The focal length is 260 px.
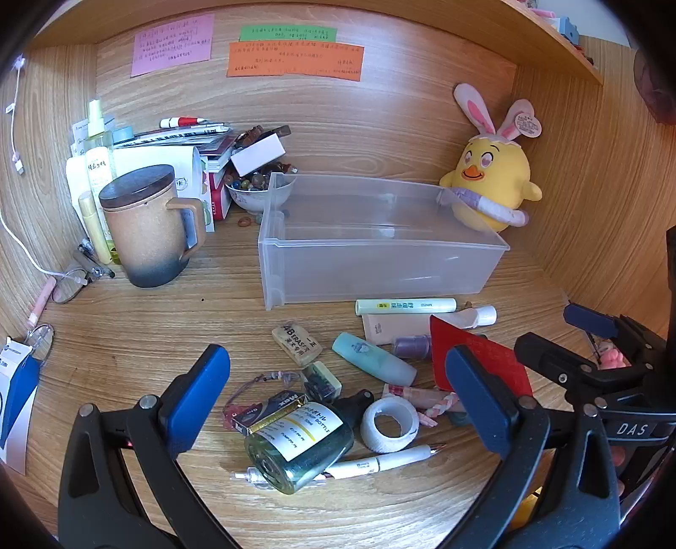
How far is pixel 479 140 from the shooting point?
356 mm

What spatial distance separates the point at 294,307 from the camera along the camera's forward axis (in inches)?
9.83

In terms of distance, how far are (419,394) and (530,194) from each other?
34.2cm

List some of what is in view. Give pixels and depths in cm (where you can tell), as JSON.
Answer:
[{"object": "red pouch", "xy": [494, 359], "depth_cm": 16.6}, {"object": "yellow chick plush", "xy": [492, 182], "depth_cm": 33.9}, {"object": "eraser", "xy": [298, 343], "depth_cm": 20.6}, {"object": "green glass bottle", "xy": [296, 452]}, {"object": "pale yellow tube", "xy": [406, 305], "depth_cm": 24.8}, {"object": "white pen", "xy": [380, 463], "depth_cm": 13.5}]

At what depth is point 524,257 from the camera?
15.02 inches

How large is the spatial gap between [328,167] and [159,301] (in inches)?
13.36

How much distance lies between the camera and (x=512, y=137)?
0.337m

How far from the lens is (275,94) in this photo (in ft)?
1.076

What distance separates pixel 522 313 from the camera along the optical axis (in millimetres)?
272

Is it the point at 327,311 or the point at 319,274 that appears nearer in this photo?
the point at 319,274

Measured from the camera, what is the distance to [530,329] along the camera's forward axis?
251mm

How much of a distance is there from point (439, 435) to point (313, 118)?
445mm

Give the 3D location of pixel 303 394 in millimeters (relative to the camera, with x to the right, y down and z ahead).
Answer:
(-23, 82, 162)

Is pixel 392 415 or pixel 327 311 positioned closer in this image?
pixel 392 415

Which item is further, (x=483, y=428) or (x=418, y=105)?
(x=418, y=105)

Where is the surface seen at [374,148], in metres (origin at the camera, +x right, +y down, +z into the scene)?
(0.065, -0.221, 0.419)

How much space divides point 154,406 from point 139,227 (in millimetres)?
203

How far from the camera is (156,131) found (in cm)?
27.0
